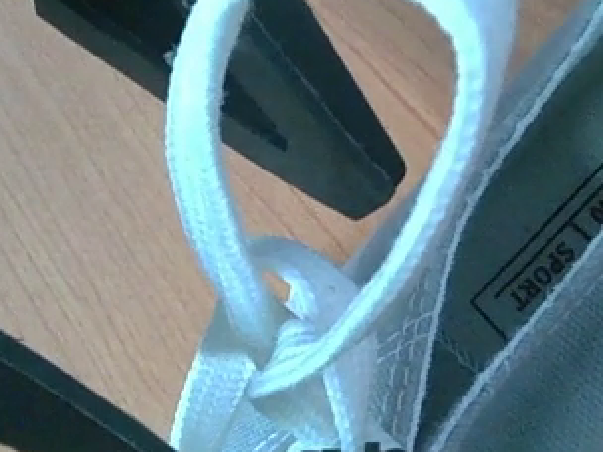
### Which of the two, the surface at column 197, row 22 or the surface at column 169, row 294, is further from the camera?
The surface at column 169, row 294

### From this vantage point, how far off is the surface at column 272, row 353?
0.092 m

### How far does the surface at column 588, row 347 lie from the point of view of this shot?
0.108 m

